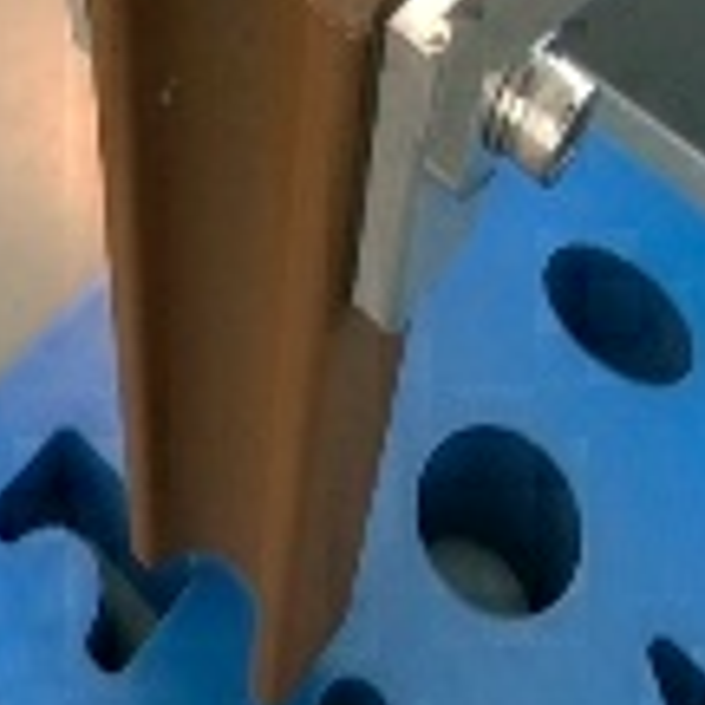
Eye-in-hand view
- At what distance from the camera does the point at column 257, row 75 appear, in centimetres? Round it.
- 14 centimetres
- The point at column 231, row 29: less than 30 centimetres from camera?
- Yes
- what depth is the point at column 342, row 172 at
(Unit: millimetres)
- 121 millimetres
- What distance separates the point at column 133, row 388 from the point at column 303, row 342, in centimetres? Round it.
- 6 centimetres
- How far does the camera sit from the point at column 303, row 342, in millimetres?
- 141 millimetres
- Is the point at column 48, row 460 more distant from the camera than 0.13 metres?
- Yes
